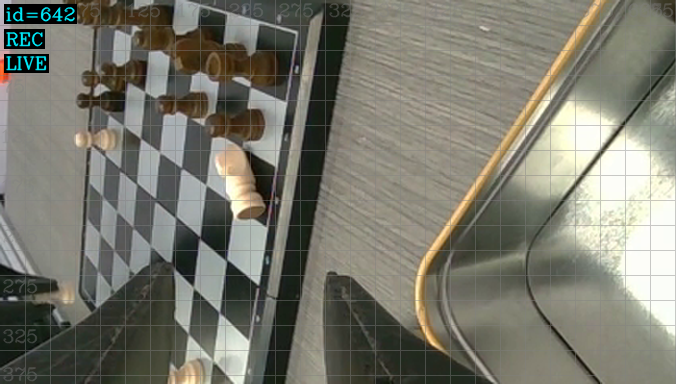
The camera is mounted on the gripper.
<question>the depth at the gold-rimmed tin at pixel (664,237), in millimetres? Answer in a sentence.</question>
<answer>The camera is separated from the gold-rimmed tin at pixel (664,237) by 207 millimetres.</answer>
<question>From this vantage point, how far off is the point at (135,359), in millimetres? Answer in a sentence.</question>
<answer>From where the picture was taken, the point at (135,359) is about 99 millimetres away.</answer>
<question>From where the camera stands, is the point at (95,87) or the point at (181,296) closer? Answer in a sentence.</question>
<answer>Comparing the point at (95,87) with the point at (181,296), the nearer to the camera is the point at (181,296).</answer>
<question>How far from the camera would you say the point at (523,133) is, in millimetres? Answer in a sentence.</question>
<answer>The estimated depth of the point at (523,133) from the camera is 182 millimetres.</answer>
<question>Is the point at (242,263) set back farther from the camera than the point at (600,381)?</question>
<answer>Yep</answer>
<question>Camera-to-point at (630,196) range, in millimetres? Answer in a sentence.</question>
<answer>The depth of the point at (630,196) is 214 millimetres.</answer>
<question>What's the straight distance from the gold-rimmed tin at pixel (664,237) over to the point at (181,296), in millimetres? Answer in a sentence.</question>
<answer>The gold-rimmed tin at pixel (664,237) and the point at (181,296) sit about 290 millimetres from each other.</answer>
